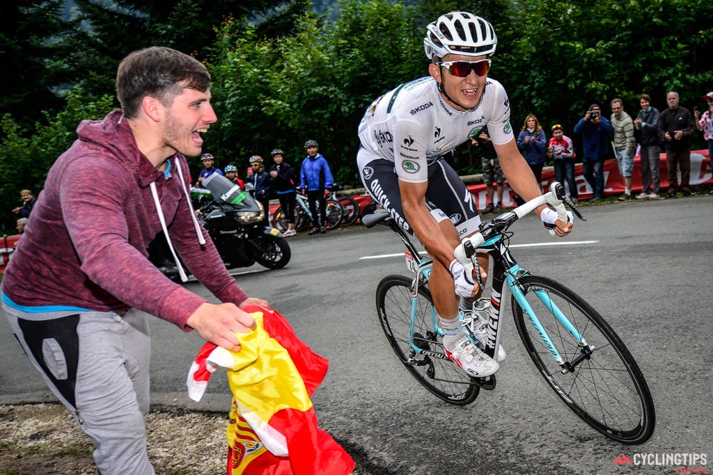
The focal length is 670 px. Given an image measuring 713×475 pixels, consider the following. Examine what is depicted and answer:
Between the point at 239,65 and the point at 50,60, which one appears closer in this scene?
the point at 239,65

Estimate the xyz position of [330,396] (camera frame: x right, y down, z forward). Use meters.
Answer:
(-0.18, 1.12, 4.75)

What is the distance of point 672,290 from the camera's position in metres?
6.22

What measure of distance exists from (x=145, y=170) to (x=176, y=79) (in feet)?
1.15

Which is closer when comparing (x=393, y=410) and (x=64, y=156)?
(x=64, y=156)

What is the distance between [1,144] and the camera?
27.1 meters

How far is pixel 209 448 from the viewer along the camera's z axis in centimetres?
406

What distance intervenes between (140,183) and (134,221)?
0.14 metres

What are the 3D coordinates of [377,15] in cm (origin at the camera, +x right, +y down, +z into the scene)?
(58, -632, 1916)

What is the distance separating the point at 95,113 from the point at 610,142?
1820 cm

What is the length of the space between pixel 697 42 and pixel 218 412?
14.3 meters

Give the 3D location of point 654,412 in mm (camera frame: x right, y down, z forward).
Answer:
(1425, 837, 3225)

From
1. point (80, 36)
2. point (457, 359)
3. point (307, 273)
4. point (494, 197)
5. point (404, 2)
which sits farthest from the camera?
point (80, 36)

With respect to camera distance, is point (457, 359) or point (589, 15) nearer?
point (457, 359)

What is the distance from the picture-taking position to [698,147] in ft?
50.8

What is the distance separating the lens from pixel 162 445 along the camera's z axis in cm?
421

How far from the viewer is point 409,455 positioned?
12.0 ft

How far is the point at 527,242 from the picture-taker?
966 centimetres

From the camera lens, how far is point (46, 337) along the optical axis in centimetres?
247

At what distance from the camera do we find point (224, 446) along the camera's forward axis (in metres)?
4.07

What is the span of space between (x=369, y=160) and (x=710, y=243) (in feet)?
18.0

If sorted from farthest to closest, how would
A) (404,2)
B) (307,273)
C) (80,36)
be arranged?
(80,36) > (404,2) > (307,273)

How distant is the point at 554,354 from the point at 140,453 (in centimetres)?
222
